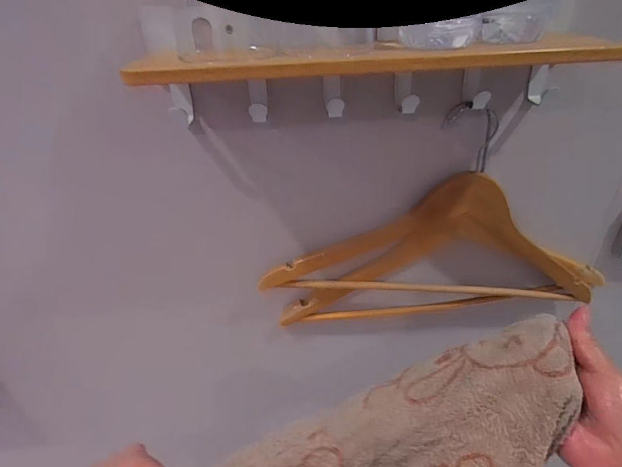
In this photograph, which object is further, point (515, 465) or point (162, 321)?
point (162, 321)

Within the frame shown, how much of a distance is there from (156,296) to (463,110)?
1.851ft

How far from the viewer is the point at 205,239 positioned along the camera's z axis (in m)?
0.72

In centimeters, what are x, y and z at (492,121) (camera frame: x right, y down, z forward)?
(18.1, -11.2, 37.0)

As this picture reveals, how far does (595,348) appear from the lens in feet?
0.96

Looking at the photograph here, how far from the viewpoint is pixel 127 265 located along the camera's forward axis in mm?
631

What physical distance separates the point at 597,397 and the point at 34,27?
26.74 inches

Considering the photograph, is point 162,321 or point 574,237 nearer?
point 574,237

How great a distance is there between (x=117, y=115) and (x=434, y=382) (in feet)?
1.79

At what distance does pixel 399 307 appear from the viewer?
516mm

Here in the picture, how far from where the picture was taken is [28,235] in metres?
0.49

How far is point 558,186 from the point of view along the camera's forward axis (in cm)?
46.0

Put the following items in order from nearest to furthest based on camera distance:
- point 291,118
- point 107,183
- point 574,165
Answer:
point 291,118 → point 574,165 → point 107,183

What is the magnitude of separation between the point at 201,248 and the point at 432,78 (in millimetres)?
515

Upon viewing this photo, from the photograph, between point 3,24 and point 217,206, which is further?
point 217,206

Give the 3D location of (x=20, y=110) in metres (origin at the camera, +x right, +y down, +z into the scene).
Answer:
(-0.338, -0.144, 0.473)

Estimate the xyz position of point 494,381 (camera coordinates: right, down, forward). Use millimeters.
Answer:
(143, 115, 289)

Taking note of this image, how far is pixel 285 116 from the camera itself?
0.37 metres

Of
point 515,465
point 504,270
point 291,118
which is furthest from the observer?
point 504,270

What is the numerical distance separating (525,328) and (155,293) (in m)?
0.58

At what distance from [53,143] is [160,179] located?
16.8 cm

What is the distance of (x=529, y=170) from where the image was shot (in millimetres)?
465

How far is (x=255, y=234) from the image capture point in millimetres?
764
